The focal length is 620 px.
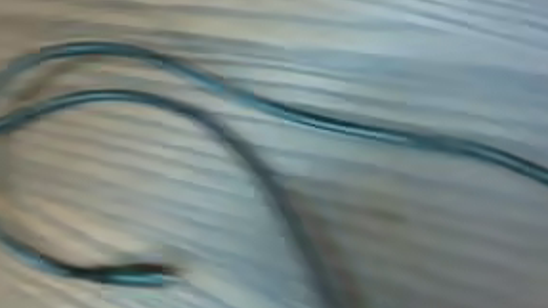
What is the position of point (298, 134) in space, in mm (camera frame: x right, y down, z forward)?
(9, -8, 259)

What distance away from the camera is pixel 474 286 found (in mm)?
251

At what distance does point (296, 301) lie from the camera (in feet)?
0.858

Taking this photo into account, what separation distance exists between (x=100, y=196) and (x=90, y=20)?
80mm

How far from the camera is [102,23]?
271mm

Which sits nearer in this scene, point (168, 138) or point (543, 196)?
point (543, 196)

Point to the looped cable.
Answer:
(212, 123)

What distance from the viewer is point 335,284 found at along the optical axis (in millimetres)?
259

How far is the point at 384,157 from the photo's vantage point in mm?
254

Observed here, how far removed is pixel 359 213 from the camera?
0.843 ft

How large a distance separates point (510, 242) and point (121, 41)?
176 millimetres

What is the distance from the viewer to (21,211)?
28.0cm

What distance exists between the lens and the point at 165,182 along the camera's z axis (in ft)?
0.882

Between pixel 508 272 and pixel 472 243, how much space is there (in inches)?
0.63

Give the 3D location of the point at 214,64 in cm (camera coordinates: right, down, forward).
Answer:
(-2.6, -3.8, 26.3)

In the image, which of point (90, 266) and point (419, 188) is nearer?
point (419, 188)

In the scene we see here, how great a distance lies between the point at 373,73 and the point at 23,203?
0.168m
